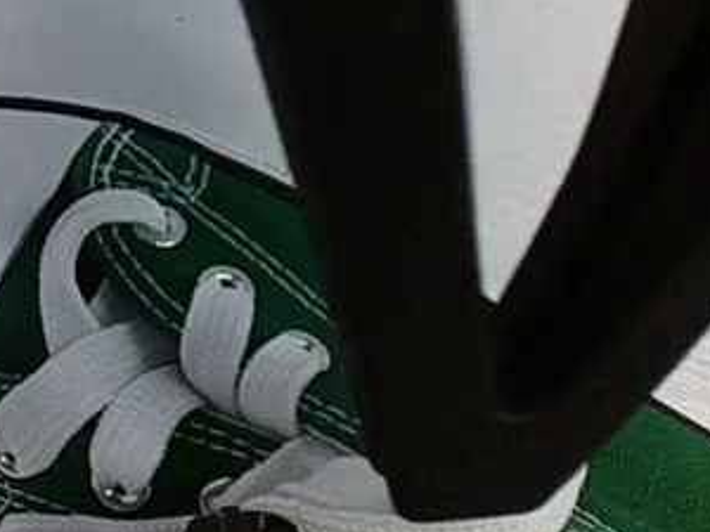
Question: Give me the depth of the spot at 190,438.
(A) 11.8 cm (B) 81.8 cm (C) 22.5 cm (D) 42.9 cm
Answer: (A) 11.8 cm

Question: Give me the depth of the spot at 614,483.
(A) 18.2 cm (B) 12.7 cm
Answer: (B) 12.7 cm

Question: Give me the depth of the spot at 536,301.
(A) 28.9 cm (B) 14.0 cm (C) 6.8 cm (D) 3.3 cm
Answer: (C) 6.8 cm

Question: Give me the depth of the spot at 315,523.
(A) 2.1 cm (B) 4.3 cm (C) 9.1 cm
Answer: (C) 9.1 cm

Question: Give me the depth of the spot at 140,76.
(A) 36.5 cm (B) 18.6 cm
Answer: (B) 18.6 cm

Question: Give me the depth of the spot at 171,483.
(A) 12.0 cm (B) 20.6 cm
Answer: (A) 12.0 cm

